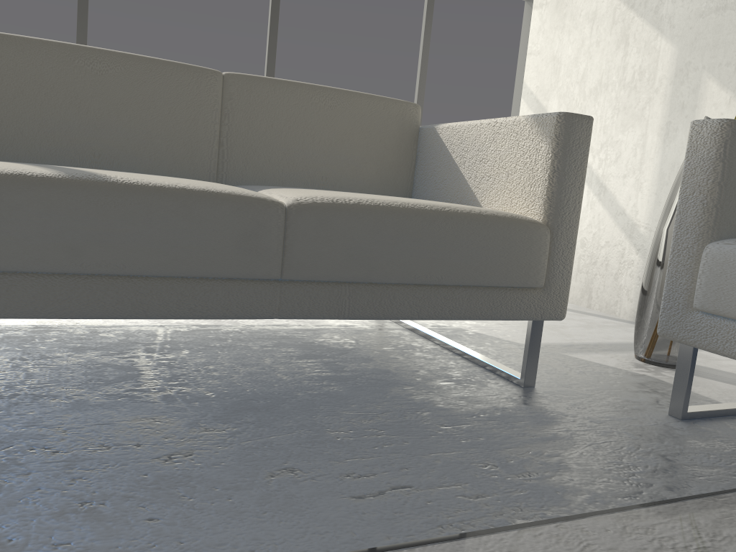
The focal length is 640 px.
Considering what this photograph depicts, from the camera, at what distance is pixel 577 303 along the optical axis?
2.67 meters

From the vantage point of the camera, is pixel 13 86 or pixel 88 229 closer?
pixel 88 229

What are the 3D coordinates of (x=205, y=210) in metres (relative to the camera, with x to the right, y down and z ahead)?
(-0.26, -0.11, 1.02)

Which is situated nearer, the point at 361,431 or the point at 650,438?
the point at 361,431

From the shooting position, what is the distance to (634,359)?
5.79 feet

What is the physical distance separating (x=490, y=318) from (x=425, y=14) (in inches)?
121

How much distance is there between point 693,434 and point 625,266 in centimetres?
135

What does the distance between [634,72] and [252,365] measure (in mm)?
1923

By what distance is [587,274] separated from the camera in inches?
103

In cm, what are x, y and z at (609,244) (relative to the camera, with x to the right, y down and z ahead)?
(96, -13, 252)

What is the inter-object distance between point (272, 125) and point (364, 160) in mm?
277

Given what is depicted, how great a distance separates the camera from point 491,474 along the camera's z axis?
3.06 ft

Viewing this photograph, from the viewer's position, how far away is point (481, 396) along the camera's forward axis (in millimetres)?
1298

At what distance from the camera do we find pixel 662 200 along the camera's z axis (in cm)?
230

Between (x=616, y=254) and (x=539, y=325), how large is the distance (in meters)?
1.27

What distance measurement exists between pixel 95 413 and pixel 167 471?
242mm

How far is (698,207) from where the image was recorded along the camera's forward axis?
4.04 feet

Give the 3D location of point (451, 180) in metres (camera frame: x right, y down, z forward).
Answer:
(0.22, -0.25, 1.67)

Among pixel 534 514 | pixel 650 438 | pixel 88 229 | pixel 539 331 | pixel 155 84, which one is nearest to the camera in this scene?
pixel 534 514

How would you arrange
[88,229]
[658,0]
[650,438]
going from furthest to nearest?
[658,0] → [650,438] → [88,229]

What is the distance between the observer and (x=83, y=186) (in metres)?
0.94

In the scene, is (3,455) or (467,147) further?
(467,147)

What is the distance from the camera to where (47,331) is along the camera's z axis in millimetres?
1464
